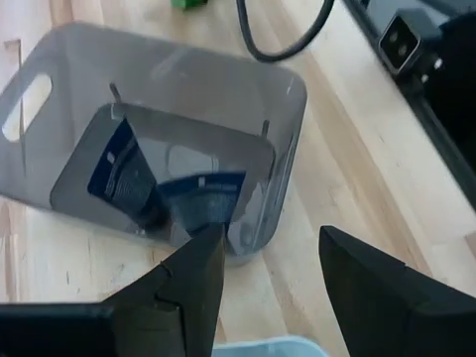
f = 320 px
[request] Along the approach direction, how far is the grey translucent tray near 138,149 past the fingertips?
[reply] About 9.4 cm
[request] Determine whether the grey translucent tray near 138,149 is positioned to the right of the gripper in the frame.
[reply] No
